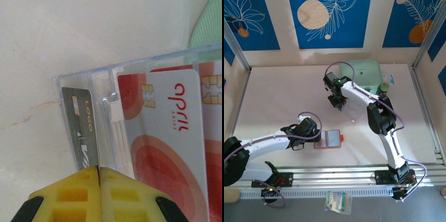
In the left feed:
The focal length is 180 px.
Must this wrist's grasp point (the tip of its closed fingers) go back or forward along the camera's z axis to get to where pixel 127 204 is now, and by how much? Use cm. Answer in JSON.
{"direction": "back", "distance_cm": 3.3}

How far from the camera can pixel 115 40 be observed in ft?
0.414

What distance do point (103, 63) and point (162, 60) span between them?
43 millimetres

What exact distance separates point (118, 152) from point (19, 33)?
0.108 meters

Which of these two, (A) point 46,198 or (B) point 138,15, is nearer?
(A) point 46,198

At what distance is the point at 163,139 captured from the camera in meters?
0.088

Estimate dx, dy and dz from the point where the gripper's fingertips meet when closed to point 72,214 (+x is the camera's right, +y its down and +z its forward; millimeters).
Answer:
(-7, 1, -35)

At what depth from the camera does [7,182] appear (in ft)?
0.428

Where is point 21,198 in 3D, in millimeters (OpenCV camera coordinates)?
(-70, 68, 135)

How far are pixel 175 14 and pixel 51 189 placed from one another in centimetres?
13.6

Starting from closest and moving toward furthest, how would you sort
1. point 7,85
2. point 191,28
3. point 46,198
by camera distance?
point 46,198
point 7,85
point 191,28

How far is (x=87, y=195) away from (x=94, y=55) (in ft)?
0.298

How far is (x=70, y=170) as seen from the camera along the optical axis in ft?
0.457

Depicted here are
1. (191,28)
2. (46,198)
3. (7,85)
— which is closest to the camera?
(46,198)

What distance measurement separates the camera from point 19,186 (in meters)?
0.133

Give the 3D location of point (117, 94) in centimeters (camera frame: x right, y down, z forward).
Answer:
(0.4, -1.2, 13.2)

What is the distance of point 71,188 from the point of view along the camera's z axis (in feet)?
0.231

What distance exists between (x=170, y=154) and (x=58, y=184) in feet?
0.170

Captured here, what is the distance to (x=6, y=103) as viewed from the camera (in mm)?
119

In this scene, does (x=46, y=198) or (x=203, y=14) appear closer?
(x=46, y=198)

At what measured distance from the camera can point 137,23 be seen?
127 mm

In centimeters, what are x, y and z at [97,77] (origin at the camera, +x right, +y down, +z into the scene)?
(-1.0, -2.4, 12.8)

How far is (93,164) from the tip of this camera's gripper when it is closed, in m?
0.015

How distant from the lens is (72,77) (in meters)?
0.125

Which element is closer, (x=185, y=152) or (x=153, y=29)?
(x=185, y=152)

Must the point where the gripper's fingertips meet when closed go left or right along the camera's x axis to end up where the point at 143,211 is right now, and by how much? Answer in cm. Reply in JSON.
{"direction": "right", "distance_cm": 1.6}
